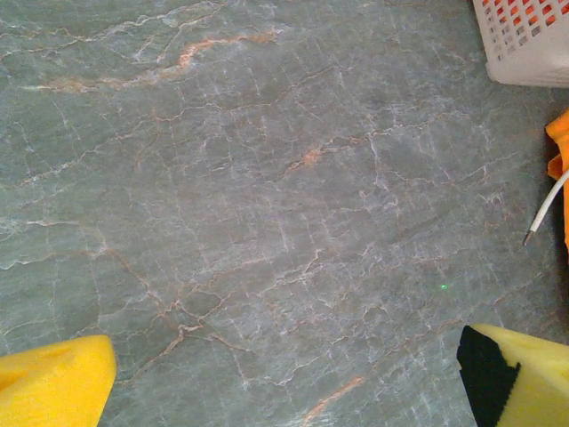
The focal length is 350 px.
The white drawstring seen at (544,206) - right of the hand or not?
Yes

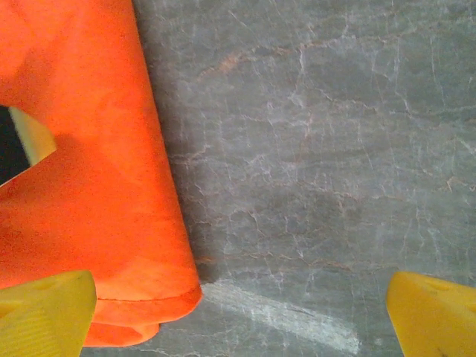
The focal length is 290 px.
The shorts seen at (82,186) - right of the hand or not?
No

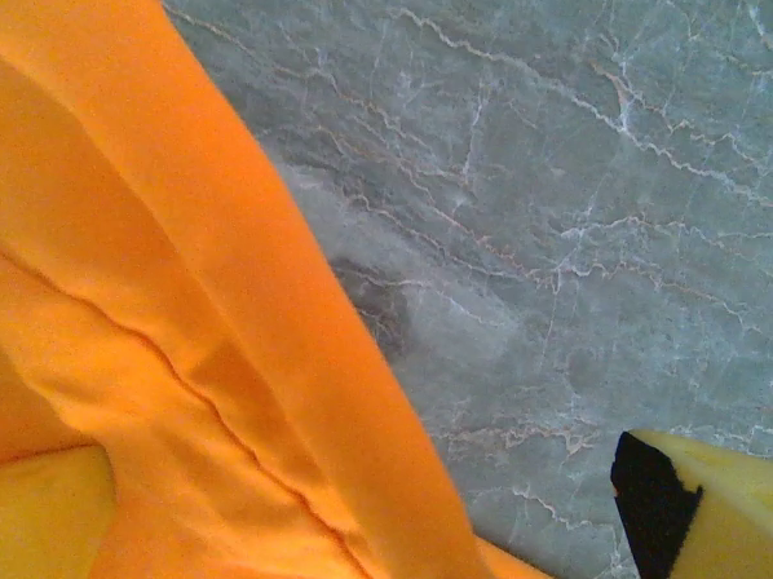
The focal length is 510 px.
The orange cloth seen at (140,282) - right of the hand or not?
No

